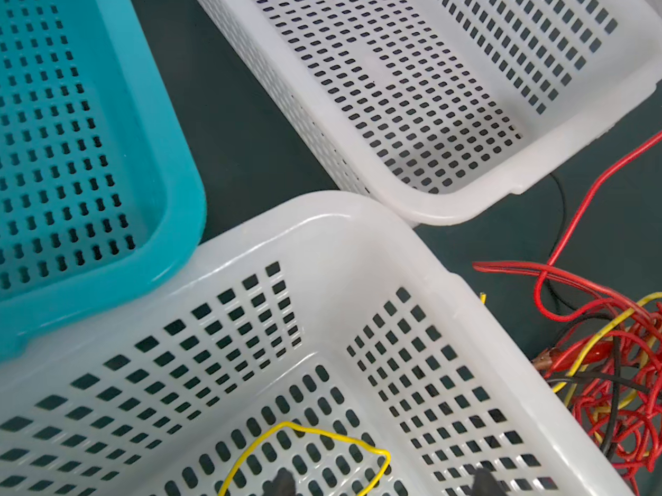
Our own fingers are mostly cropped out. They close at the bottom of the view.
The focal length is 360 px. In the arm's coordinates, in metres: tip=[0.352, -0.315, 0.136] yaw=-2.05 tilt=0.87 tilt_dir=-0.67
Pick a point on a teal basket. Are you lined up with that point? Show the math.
Teal basket: pixel (44, 192)
Spot straight below the gripper: (333, 467)
Gap right in the image ≈ -0.186 m
Gap up in the image ≈ 0.150 m
Image right, in the arm's axes = (cos(yaw), sin(yaw)) = (cos(-2.05), sin(-2.05)) = (-0.461, -0.887)
Image up, in the arm's axes = (-sin(yaw), cos(yaw)) = (0.887, -0.461)
Move = gap right × image right + gap up × image up = -0.186 × (-0.461, -0.887) + 0.150 × (0.887, -0.461) = (0.219, 0.096) m
Goal = tip + move = (0.352, -0.315) + (0.219, 0.096) = (0.571, -0.219) m
Length of the move = √(0.219² + 0.096²) = 0.239 m
Lined up (within 0.02 m)? 0.239 ≥ 0.02, so no
